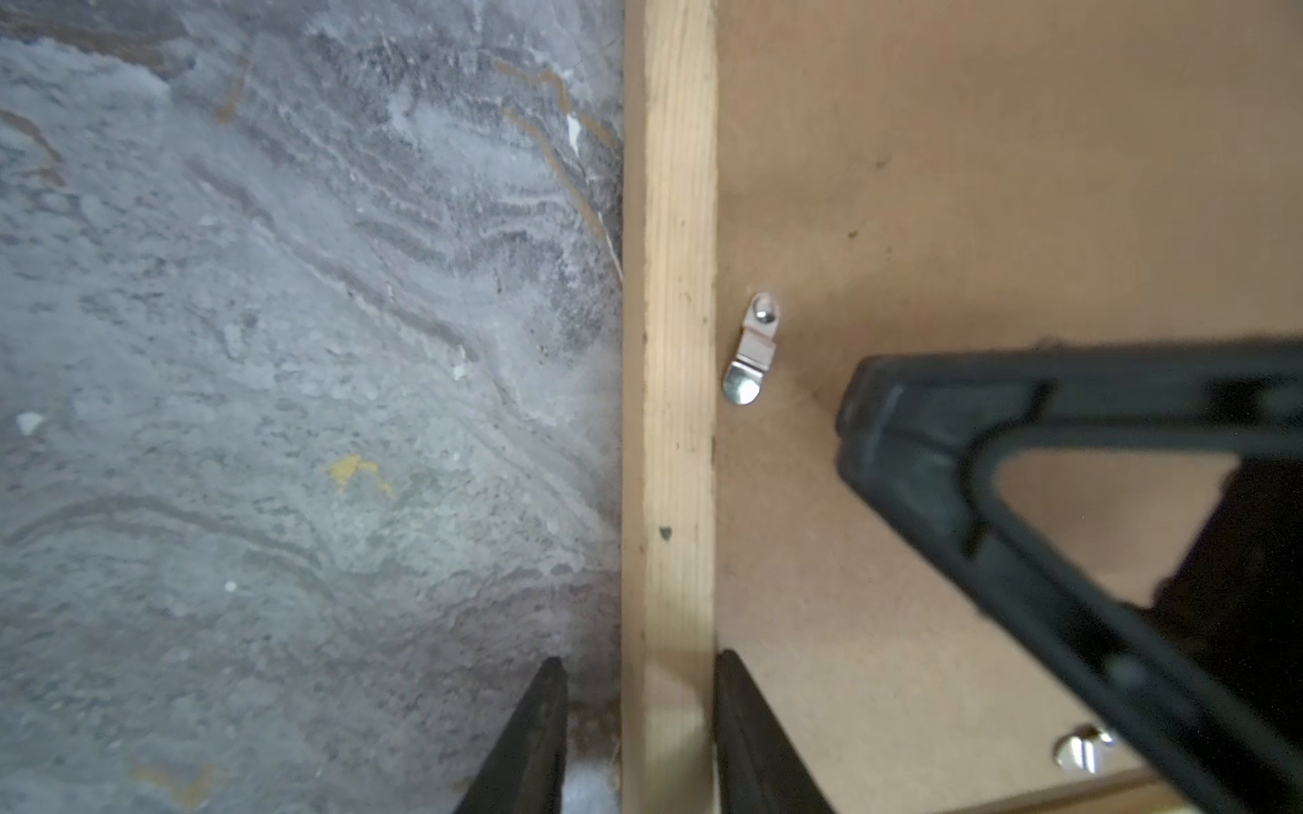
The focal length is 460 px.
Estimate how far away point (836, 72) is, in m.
0.102
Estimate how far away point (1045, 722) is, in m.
0.120
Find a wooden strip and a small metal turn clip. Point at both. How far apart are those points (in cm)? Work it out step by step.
Wooden strip: pixel (672, 103), depth ≈ 8.3 cm
Small metal turn clip: pixel (753, 357), depth ≈ 9.6 cm
Offset in the image plane ≈ 4.6 cm
Depth offset = 9.6 - 8.3 = 1.3 cm
Total distance = sqrt(offset in the image plane^2 + depth offset^2) = sqrt(4.6^2 + 1.3^2) = 4.8 cm
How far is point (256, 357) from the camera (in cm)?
8.8
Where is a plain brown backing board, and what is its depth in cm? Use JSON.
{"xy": [1002, 173], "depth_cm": 11.1}
